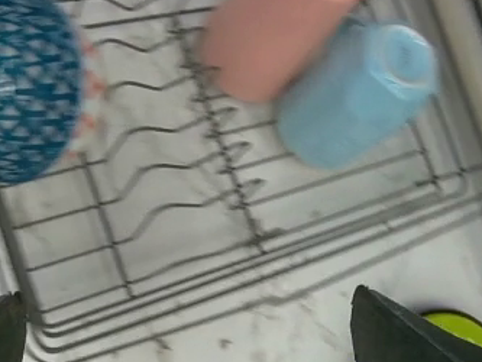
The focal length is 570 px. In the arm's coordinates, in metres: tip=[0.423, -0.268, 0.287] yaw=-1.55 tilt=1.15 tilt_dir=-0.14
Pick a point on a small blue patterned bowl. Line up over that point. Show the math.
Small blue patterned bowl: pixel (16, 45)
Going straight down, the gripper lands at: (64, 349)
Gap right in the picture ≈ -0.048 m
Gap up in the picture ≈ 0.170 m
Picture right, in the arm's axes = (cos(yaw), sin(yaw)) = (cos(-1.55), sin(-1.55)) = (0.021, -1.000)
Picture up, in the arm's axes = (-sin(yaw), cos(yaw)) = (1.000, 0.021)
Move = gap right × picture right + gap up × picture up = -0.048 × (0.021, -1.000) + 0.170 × (1.000, 0.021) = (0.169, 0.052) m
Target = tip + move = (0.423, -0.268) + (0.169, 0.052) = (0.592, -0.216) m
Distance to move = √(0.169² + 0.052²) = 0.177 m
Lined up already (within 0.02 m)? 0.177 ≥ 0.02, so no
